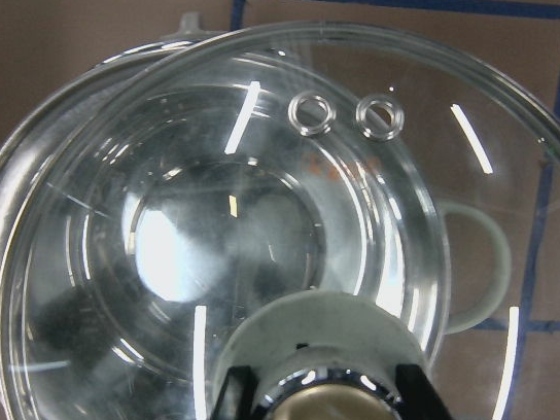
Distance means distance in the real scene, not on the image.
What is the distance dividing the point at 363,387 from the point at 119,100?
138mm

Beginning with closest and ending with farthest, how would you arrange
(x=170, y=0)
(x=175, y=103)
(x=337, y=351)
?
(x=337, y=351) < (x=175, y=103) < (x=170, y=0)

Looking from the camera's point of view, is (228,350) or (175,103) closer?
(228,350)

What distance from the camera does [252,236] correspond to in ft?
0.915

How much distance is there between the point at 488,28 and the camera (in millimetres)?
340

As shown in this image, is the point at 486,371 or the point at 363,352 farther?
the point at 486,371

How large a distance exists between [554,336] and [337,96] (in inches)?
11.93

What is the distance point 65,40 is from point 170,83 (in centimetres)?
19.7

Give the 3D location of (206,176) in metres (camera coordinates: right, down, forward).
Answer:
(-0.038, -0.017, 0.251)

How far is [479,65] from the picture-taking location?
0.175 m

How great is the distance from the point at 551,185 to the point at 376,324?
0.270 metres

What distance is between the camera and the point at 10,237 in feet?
0.593

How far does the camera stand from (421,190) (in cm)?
24.1

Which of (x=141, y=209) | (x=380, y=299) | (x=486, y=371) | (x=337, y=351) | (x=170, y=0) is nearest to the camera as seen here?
(x=337, y=351)

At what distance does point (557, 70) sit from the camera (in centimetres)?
34.5

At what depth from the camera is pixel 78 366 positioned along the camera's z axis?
0.210 metres

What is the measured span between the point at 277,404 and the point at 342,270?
16.9 cm

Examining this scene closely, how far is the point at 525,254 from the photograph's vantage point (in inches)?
14.48

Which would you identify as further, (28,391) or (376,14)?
(376,14)

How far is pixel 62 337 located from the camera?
0.684 feet

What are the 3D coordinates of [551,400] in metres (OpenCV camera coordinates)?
(0.225, 0.158, 0.389)

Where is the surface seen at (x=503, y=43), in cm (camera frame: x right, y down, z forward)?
(16.0, -11.9, 34.1)

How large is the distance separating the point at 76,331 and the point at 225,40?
143 millimetres
